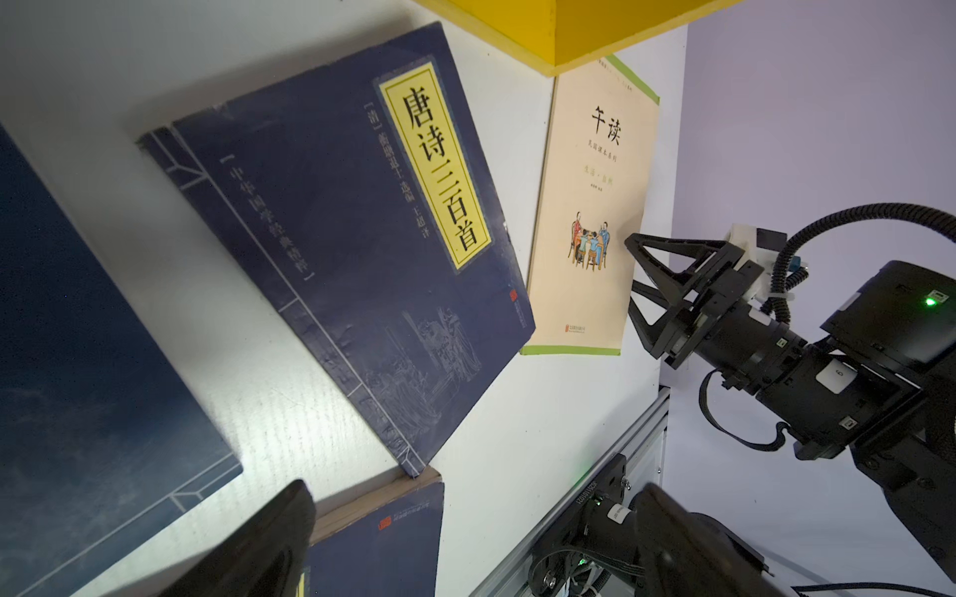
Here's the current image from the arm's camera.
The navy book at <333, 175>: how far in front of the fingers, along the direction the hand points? 87 mm
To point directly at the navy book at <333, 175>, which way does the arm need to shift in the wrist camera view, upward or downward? up
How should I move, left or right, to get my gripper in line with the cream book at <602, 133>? right
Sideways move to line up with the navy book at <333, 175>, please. left: 59 mm
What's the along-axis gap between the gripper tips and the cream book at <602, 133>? 284 mm
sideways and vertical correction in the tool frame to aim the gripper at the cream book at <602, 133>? right: 120 mm; up: 81 mm
